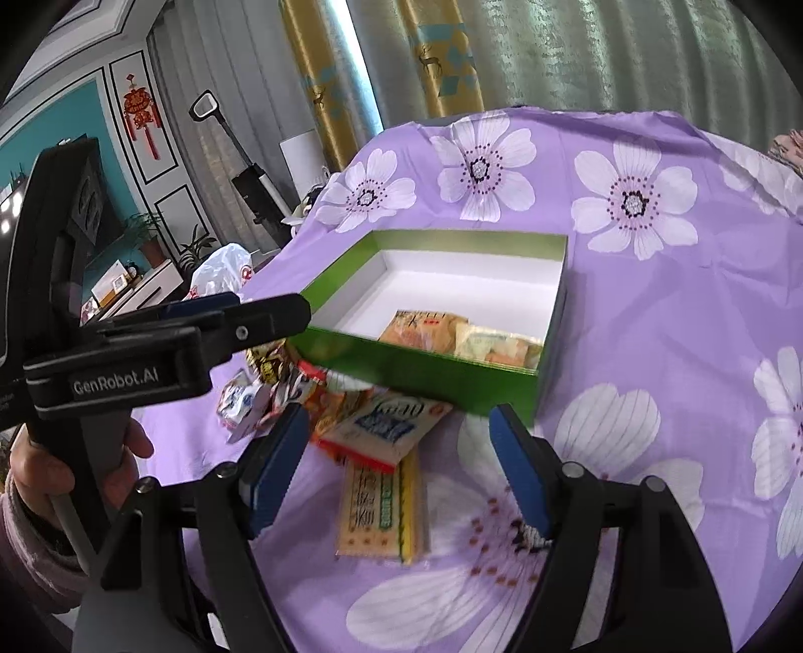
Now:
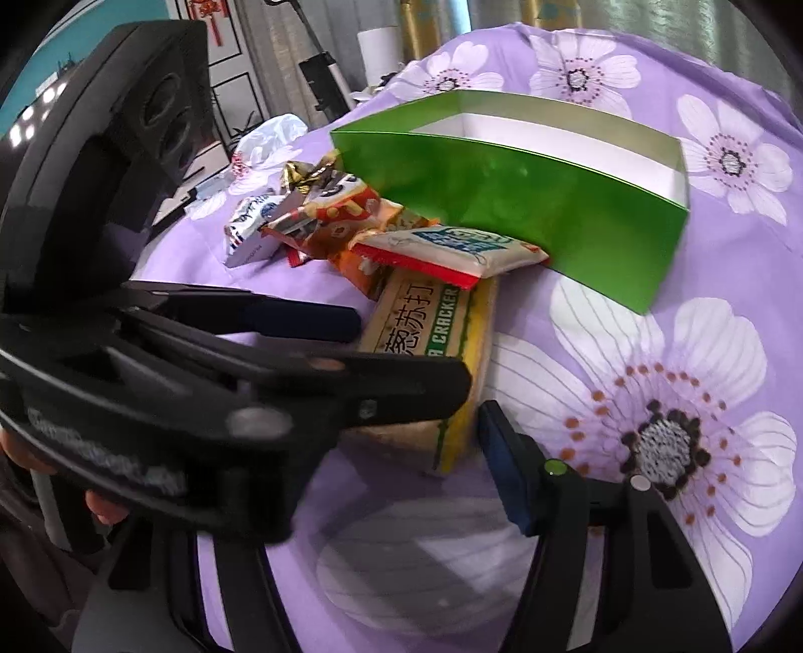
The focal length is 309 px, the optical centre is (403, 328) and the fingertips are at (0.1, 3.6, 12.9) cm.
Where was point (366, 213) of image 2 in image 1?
[322, 408]
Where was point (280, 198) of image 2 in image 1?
[255, 388]
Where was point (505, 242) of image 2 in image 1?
[417, 413]
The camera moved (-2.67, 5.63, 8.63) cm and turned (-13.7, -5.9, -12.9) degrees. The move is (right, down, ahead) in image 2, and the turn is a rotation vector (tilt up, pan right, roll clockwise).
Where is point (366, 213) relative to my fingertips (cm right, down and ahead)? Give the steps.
Match in image 1: (322, 408)
Lens distortion: too large to triangulate
Depth by eye ≈ 16.6 cm
Right of the camera ≈ -2.1 cm
Down from the camera ≈ -6.5 cm
Offset = (right, down, depth) - fingertips = (-2.1, -6.5, 16.6) - (0.1, 3.6, 12.9) = (-2.2, -10.1, 3.7) cm
Between the fingers? no
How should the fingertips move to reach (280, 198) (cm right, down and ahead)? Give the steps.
Match in image 1: (255, 388)
Lens distortion: too large to triangulate
Depth by eye ≈ 19.7 cm
Right of the camera ≈ -8.9 cm
Down from the camera ≈ -9.4 cm
Offset = (right, down, depth) - fingertips = (-8.9, -9.4, 19.7) - (0.1, 3.6, 12.9) = (-9.0, -13.0, 6.8) cm
Between the fingers? no
